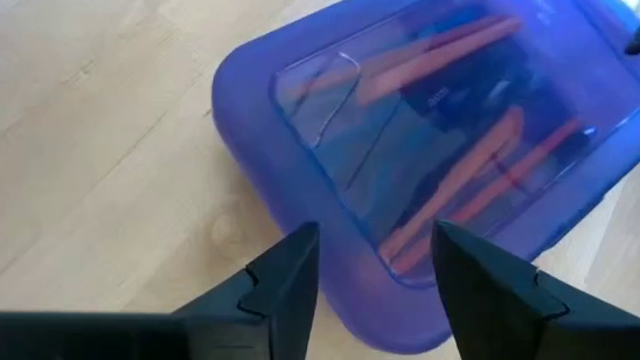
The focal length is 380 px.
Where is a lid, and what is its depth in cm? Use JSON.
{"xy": [449, 102], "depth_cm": 20.2}
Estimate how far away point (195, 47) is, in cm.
21.2
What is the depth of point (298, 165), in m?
0.147
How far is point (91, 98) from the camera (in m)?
0.191
